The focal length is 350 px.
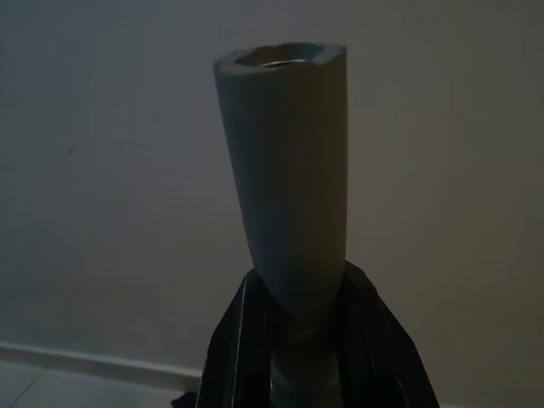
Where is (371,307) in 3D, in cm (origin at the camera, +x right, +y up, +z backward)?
(2.1, -2.3, -7.3)

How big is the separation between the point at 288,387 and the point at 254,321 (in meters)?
0.04

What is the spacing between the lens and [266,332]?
0.231ft

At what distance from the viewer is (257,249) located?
0.08 metres

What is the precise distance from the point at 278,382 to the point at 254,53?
8.5cm

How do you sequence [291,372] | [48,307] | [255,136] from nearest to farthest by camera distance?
1. [255,136]
2. [291,372]
3. [48,307]

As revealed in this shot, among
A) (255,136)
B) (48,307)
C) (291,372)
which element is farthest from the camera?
(48,307)

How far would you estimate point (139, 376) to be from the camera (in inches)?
33.94

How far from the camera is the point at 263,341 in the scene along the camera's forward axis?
68mm

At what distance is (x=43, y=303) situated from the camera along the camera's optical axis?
80.1 centimetres

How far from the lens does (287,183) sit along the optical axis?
63 mm

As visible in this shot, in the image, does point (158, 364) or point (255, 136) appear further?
point (158, 364)

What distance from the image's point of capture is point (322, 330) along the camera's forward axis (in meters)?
0.08

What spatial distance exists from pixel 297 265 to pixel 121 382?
103.4 cm

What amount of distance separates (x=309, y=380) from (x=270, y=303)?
31mm

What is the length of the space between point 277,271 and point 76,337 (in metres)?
0.96

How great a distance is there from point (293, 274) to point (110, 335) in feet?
2.88

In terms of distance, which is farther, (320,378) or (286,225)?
(320,378)

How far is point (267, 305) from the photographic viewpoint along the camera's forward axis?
3.08 inches

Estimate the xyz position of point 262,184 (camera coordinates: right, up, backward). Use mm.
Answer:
(-2, 3, -64)

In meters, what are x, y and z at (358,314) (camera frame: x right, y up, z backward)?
(0.018, -0.024, -0.072)

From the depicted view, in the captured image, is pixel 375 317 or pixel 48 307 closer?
pixel 375 317

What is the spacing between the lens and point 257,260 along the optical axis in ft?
0.25
